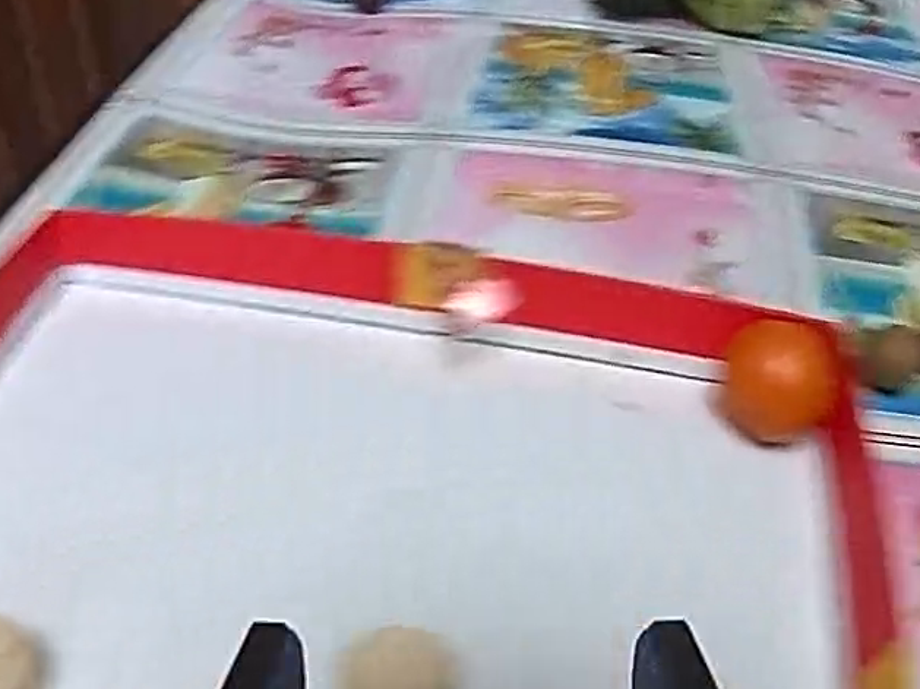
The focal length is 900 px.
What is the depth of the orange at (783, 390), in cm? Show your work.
True span ≈ 3.5 cm
Edges: (779, 443), (789, 321)
Apparent span = √((789 − 779)² + (443 − 321)²) = 122 px
Distance from the camera = focal length × true span ÷ apparent span = 900 × 3.5 ÷ 122 = 25.8 cm
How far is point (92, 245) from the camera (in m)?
0.286
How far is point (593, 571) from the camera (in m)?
0.222
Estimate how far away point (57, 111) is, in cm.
141.3
